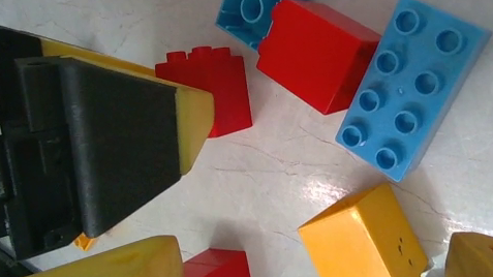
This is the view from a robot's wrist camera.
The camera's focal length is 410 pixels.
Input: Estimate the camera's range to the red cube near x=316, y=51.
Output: around 6.0 inches
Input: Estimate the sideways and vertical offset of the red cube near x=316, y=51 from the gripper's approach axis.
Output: right 0.1 inches / up 0.9 inches
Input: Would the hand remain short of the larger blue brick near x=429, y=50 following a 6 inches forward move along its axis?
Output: no
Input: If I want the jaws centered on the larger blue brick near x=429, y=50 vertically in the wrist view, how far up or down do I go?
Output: up 1.0 inches
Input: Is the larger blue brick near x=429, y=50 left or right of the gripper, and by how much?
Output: right 1.6 inches
